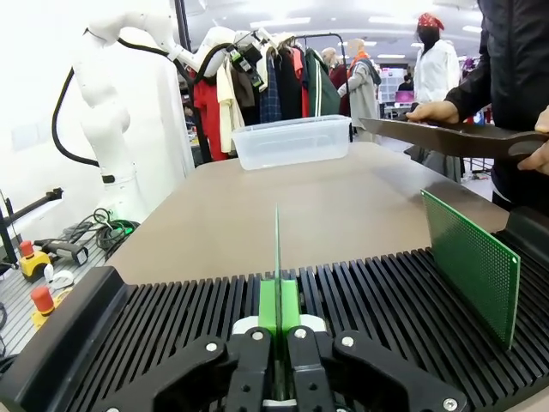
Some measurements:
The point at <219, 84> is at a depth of 1.85 metres.
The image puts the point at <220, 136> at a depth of 2.07 metres.
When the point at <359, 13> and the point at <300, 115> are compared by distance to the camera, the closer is the point at <300, 115>.
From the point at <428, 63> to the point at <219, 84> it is 1.59 metres.
